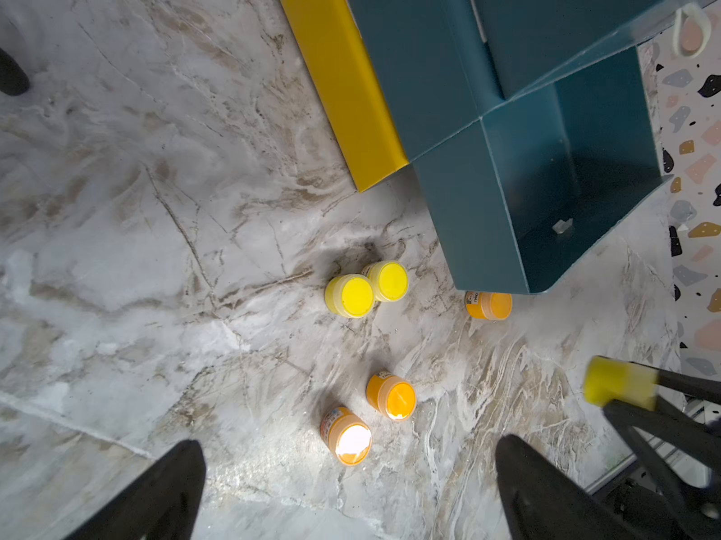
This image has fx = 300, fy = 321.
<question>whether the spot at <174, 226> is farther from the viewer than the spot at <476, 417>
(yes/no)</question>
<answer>no</answer>
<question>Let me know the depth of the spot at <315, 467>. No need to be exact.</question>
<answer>251 mm.</answer>
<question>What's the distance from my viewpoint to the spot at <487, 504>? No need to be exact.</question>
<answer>Around 337 mm.</answer>
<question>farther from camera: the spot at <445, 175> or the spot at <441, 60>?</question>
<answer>My answer is the spot at <445, 175>.</answer>
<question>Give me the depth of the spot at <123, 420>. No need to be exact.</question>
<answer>That's 194 mm.</answer>
